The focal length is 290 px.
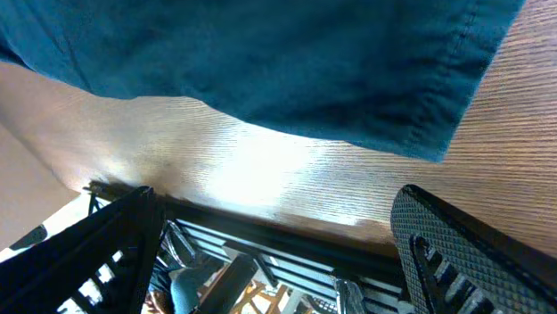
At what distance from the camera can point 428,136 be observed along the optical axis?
0.123 meters

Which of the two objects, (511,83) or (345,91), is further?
(345,91)

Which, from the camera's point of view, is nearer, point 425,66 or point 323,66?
point 425,66

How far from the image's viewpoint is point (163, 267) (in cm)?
39.5

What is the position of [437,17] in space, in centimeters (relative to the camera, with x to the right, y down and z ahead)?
(5.4, -4.7, 9.7)

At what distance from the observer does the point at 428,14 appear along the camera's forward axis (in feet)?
0.321

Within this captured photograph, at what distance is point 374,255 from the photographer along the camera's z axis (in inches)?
7.54

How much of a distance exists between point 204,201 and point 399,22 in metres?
0.233

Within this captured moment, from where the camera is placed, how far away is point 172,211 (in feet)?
1.090

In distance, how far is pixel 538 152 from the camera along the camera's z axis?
105 mm

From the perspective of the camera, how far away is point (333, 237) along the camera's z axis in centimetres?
20.5

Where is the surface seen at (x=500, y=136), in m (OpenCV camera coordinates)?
(0.084, -0.008, 0.109)

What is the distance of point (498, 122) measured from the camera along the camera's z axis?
4.21 inches

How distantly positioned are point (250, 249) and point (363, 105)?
0.187 m

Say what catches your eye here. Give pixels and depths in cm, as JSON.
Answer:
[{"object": "leg hem", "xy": [439, 113], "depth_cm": 11.6}]

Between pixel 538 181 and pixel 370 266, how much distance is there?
11.3 cm

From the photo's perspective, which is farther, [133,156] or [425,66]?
[133,156]

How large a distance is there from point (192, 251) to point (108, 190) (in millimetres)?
204
